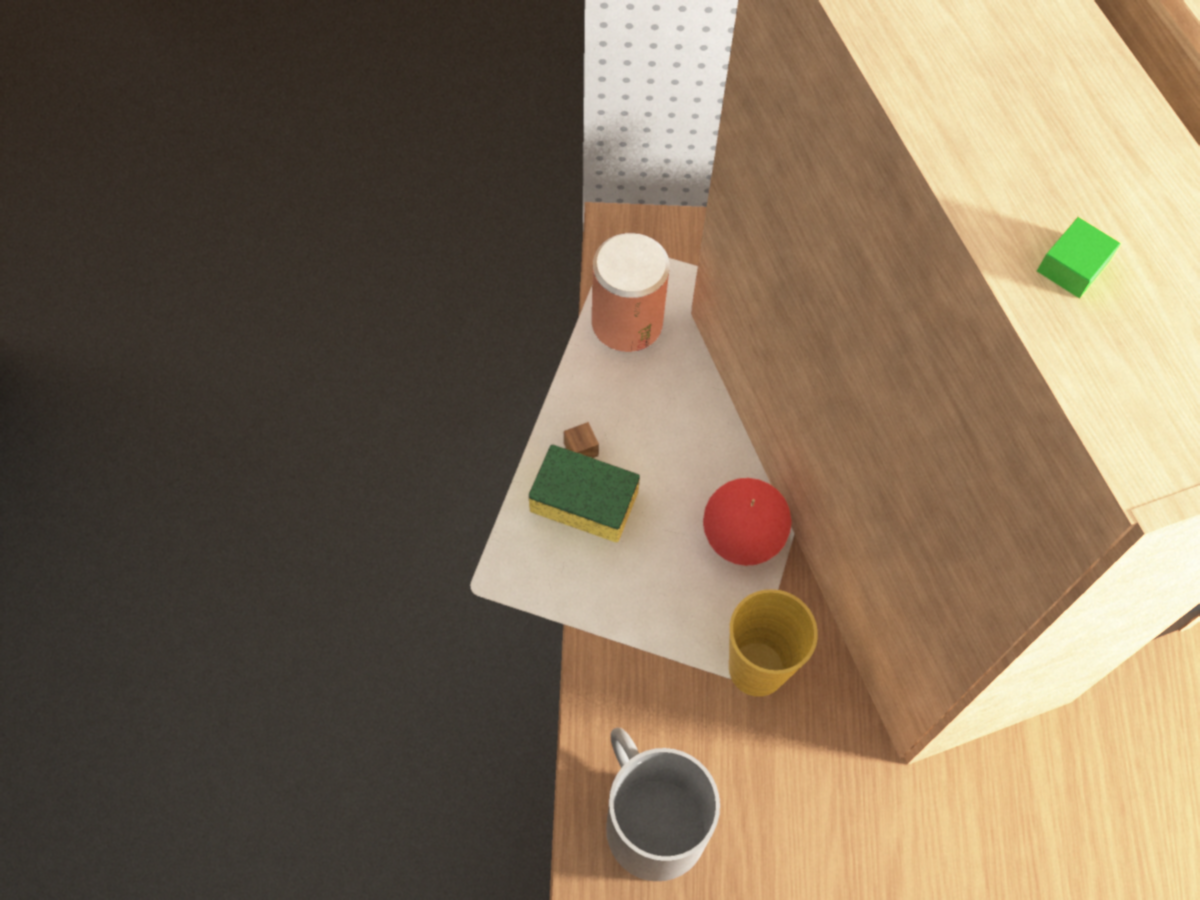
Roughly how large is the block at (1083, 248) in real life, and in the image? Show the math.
Real size ≈ 3.9 cm
Edge pixels: (1059, 285), (1097, 228)
Apparent size = √((1097 − 1059)² + (285 − 228)²) = 69 px
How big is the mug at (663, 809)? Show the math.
Real size ≈ 10.9 cm
Edge pixels: (660, 880), (666, 748)
Apparent size = √((666 − 660)² + (880 − 748)²) = 132 px
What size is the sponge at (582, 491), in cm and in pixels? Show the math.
Real size ≈ 9.4 cm
Edge pixels: (537, 476), (631, 509)
Apparent size = √((631 − 537)² + (509 − 476)²) = 100 px
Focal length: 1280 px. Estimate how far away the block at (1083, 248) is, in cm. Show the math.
Distance = focal length × real size / apparent size = 1280 × 3.9 / 69 = 72.3 cm
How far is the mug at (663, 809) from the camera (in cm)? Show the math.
Distance = focal length × real size / apparent size = 1280 × 10.9 / 132 = 105.7 cm
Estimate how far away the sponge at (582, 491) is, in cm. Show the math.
Distance = focal length × real size / apparent size = 1280 × 9.4 / 100 = 120.3 cm
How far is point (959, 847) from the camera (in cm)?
110.2
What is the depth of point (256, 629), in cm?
193.1
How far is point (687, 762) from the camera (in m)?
1.032
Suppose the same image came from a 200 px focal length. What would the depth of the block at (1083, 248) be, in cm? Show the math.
Distance = focal length × real size / apparent size = 200 × 3.9 / 69 = 11.3 cm
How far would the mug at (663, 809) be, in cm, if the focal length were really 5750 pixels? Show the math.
Distance = focal length × real size / apparent size = 5750 × 10.9 / 132 = 474.8 cm
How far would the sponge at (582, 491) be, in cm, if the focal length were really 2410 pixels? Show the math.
Distance = focal length × real size / apparent size = 2410 × 9.4 / 100 = 226.5 cm
